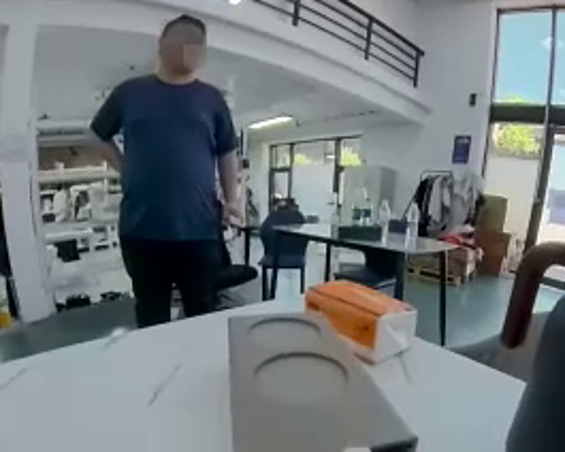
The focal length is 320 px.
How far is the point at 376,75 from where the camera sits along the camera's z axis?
173.88 inches

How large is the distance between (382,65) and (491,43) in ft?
5.736

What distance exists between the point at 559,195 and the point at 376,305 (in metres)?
5.148

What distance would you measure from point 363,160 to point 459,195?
2.284 metres

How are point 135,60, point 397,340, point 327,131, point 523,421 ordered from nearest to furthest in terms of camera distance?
point 523,421 → point 397,340 → point 135,60 → point 327,131

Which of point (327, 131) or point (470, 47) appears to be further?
point (327, 131)

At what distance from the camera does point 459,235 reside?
4.088 m

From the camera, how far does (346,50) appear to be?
4.048m

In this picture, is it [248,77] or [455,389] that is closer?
[455,389]

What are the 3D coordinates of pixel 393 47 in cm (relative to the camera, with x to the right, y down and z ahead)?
(159.3, -290.4, 491.5)

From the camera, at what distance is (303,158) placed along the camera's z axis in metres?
7.488

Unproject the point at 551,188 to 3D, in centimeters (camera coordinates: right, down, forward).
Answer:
(385.0, -81.2, 387.3)

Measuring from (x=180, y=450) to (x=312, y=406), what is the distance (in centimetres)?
13.9

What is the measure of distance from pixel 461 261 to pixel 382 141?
10.063 feet

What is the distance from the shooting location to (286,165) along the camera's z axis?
7562 millimetres

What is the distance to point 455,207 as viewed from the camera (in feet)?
14.656

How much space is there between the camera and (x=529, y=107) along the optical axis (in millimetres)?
4066

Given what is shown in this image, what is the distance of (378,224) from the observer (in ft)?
6.006

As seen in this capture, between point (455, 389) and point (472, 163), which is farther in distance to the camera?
point (472, 163)

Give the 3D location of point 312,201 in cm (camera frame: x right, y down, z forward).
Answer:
(64.3, -55.2, 731.6)

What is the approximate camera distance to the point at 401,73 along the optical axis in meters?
5.097

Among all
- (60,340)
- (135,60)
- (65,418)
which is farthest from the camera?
(135,60)

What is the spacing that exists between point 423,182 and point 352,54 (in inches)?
86.45
